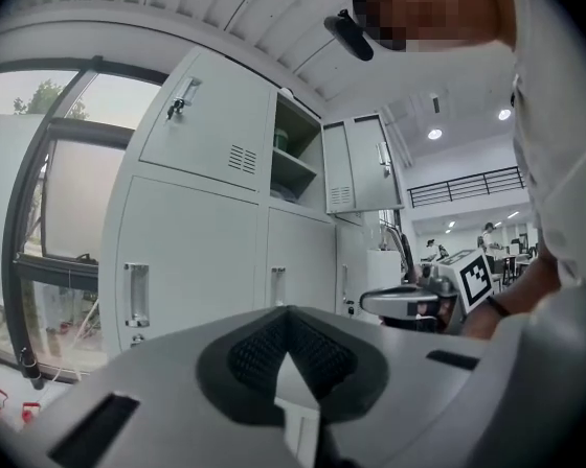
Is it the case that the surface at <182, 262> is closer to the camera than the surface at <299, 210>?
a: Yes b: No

a: Yes

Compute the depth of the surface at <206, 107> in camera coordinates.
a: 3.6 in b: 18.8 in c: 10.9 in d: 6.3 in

c: 10.9 in

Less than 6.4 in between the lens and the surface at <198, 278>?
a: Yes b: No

b: No

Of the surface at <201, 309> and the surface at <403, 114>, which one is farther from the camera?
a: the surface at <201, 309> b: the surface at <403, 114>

b: the surface at <403, 114>

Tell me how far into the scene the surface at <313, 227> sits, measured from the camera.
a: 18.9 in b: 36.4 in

a: 18.9 in

